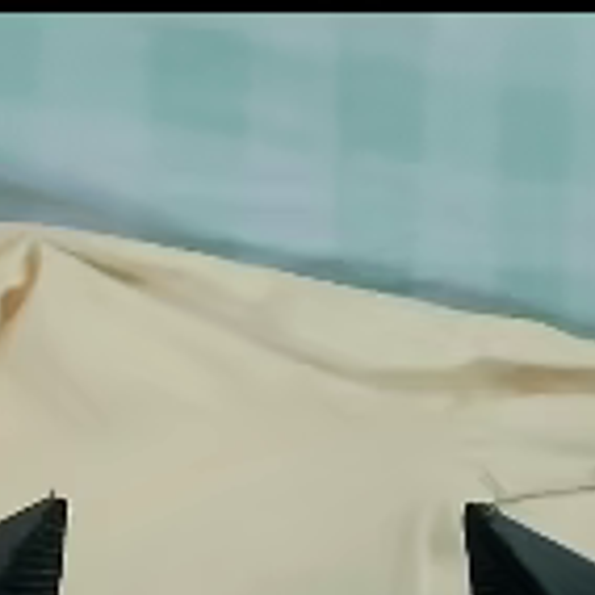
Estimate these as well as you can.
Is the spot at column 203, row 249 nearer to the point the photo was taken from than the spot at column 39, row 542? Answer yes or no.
No.
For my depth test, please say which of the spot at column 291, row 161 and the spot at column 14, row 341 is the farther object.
spot at column 291, row 161
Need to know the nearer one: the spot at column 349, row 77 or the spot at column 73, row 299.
spot at column 73, row 299
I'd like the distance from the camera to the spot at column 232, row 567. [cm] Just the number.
36.0
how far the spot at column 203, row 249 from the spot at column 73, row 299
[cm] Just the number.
5.1
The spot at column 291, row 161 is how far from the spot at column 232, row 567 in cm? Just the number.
15.3
